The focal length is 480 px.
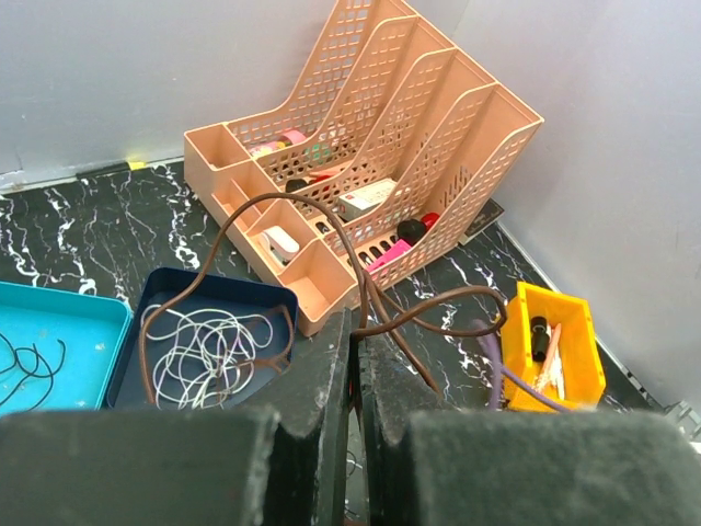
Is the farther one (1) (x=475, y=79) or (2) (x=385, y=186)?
(2) (x=385, y=186)

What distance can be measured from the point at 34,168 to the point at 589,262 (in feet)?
2.86

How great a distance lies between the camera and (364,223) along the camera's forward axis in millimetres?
697

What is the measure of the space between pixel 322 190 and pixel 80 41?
352 mm

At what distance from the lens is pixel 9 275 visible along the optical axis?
57.5 cm

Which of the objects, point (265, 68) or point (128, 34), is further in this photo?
point (265, 68)

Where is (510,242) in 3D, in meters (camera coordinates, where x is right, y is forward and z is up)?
(0.295, 0.863, 0.037)

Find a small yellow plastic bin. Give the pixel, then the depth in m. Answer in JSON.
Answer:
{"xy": [584, 374], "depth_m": 0.663}

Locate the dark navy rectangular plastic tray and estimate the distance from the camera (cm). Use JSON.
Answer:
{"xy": [223, 283], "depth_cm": 60.2}

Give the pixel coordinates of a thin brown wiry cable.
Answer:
[457, 295]

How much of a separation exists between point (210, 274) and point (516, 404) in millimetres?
439

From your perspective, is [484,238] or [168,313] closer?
[168,313]

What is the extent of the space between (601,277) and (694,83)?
0.32 m

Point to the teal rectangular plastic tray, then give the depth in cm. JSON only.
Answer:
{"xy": [15, 297], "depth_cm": 53.3}

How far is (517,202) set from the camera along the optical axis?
0.89 metres

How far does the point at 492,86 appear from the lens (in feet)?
2.04

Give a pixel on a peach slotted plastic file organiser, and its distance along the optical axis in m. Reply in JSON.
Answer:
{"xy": [398, 132], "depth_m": 0.723}

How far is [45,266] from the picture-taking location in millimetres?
594

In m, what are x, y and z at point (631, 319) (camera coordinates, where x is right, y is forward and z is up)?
(0.464, 0.765, -0.093)

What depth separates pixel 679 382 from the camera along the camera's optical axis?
0.73 m

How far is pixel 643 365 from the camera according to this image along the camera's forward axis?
77.0cm

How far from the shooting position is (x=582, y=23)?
705mm
